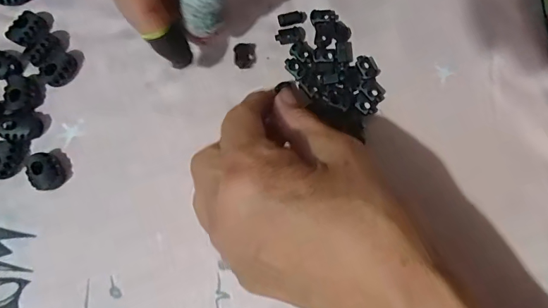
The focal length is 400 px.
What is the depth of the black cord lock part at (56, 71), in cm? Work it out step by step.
Edges: (44, 83), (76, 56)
Physical size ≈ 2.5 cm
Apparent size = √((76 - 44)² + (83 - 56)²) = 42 px
Depth = focal length · physical size / apparent size = 400 · 2.5 / 42 = 23.8 cm
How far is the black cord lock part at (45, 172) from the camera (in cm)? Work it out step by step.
Edges: (25, 171), (66, 171)
Physical size ≈ 2.3 cm
Apparent size = 66 - 25 = 41 px
Depth = focal length · physical size / apparent size = 400 · 2.3 / 41 = 22.4 cm
